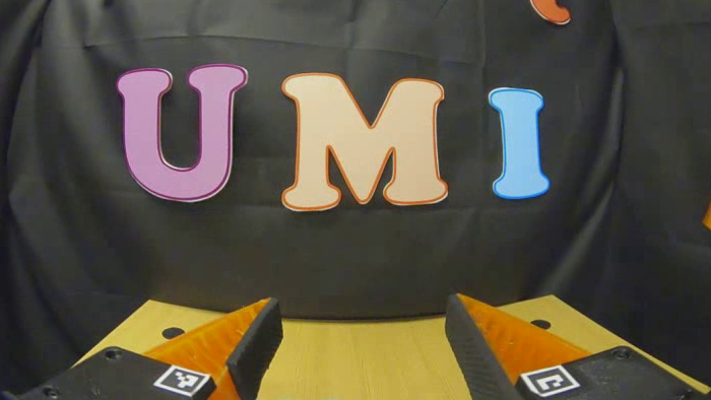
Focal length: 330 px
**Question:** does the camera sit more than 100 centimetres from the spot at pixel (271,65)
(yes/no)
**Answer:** no

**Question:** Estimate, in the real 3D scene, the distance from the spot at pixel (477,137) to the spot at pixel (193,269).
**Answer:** approximately 68.1 centimetres

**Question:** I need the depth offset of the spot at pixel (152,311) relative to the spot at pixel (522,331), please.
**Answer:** approximately 51.9 centimetres

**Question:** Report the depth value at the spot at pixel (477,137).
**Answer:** approximately 62.5 centimetres

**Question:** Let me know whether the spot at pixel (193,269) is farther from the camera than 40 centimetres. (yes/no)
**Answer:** yes

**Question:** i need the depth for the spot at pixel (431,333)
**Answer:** approximately 63.6 centimetres

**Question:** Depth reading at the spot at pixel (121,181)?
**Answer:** approximately 56.4 centimetres

